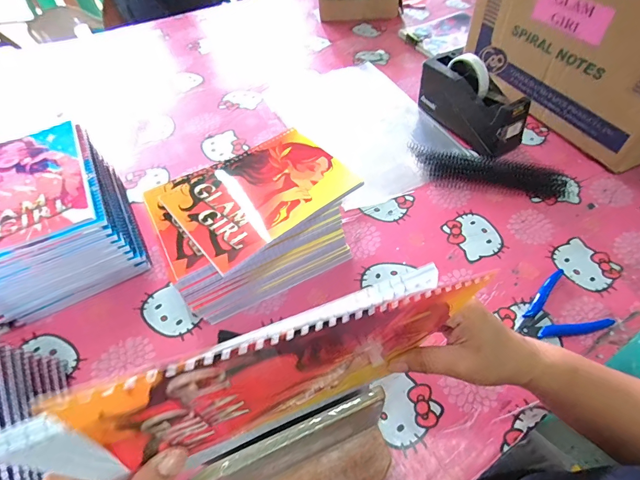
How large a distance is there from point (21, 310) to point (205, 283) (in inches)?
9.04

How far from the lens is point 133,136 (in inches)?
27.40

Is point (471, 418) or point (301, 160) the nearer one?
point (471, 418)

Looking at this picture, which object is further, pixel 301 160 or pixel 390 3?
pixel 390 3

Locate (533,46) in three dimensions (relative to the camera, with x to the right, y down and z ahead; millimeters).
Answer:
(380, -344, 600)

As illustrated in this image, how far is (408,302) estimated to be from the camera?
6.66 inches

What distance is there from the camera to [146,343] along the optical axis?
1.499 feet

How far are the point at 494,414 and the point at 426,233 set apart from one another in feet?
0.80

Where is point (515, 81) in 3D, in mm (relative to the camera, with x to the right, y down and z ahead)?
(379, -307, 657)

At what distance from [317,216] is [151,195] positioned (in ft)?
0.67

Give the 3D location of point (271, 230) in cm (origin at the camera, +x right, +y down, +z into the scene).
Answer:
(-5.2, -1.1, 40.7)

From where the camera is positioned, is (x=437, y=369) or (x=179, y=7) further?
(x=179, y=7)

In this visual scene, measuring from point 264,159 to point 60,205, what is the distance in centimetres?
22.9

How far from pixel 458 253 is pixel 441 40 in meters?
0.66

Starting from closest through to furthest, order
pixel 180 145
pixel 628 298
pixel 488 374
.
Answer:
pixel 488 374, pixel 628 298, pixel 180 145

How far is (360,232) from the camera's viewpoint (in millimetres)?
524

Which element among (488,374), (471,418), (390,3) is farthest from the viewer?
(390,3)

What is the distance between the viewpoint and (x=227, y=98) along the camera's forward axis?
0.76 metres

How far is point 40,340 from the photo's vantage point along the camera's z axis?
1.544 ft

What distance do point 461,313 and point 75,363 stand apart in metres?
0.44

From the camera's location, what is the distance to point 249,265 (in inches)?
15.57

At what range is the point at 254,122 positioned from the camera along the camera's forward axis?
70.3 centimetres

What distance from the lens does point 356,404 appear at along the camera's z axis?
28.2cm
